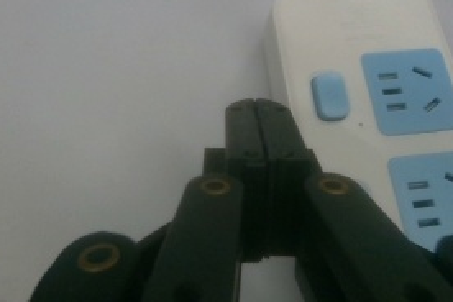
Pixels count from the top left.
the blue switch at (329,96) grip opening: 13 millimeters.
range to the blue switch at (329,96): 135 millimeters.
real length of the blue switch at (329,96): 19 millimeters.
